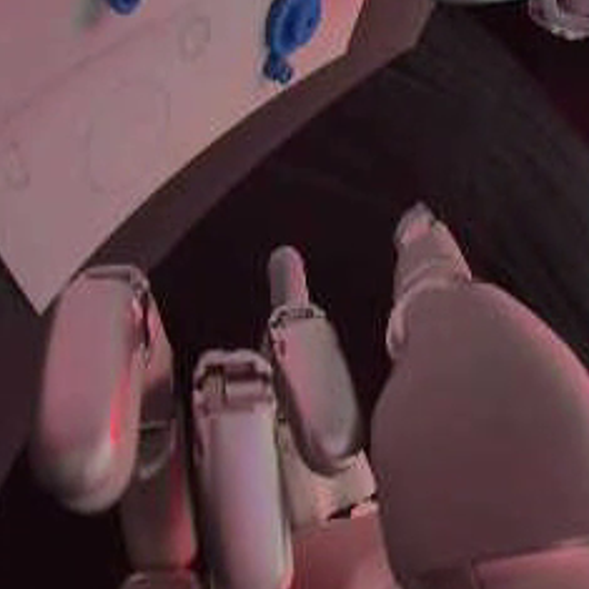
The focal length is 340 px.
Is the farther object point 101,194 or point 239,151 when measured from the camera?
point 239,151

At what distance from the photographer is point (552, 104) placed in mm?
1637

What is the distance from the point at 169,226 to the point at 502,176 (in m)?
1.200

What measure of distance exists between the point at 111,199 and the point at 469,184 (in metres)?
1.070

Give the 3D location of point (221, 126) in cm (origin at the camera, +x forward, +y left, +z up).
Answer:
(28.7, 6.7, 11.7)

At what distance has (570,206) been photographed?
1171mm

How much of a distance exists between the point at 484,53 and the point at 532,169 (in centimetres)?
75.2

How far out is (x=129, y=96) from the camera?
0.587 feet

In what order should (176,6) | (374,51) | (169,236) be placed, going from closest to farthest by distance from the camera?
(176,6)
(169,236)
(374,51)

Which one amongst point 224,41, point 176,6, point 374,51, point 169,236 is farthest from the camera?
point 374,51

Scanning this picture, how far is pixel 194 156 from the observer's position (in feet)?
0.954

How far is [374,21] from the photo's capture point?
0.428 meters

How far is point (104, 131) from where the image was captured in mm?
176

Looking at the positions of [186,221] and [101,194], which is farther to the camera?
[186,221]

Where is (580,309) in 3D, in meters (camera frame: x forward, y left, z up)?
(0.922, -1.020, -0.032)

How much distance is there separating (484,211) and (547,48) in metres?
1.604

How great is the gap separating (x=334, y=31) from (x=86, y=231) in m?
0.304

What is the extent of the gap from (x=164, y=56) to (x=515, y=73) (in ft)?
7.170

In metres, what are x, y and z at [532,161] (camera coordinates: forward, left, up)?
(1.203, -1.028, 0.501)

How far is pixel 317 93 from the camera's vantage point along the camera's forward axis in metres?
0.444

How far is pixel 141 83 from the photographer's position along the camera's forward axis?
0.181m

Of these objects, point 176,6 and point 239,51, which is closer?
point 176,6

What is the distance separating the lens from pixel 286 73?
281 millimetres
